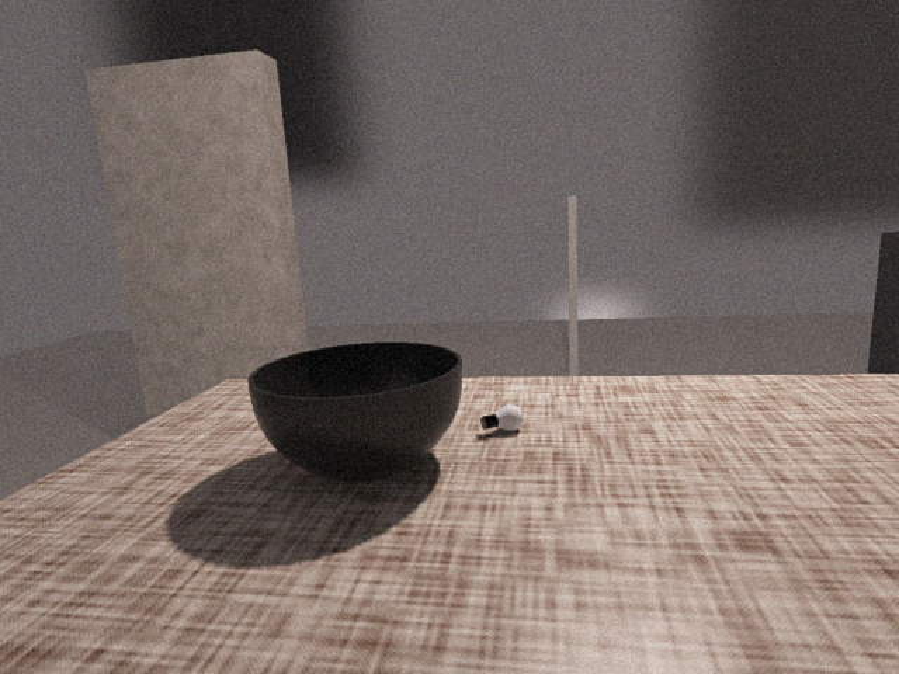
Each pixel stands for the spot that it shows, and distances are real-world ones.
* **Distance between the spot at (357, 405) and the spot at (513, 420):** 17 cm
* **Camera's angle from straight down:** 78 deg
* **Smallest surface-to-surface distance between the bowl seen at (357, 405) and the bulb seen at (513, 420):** 4 cm
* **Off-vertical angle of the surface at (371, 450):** 23 deg
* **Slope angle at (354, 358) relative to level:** 87 deg
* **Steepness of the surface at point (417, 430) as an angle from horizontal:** 74 deg
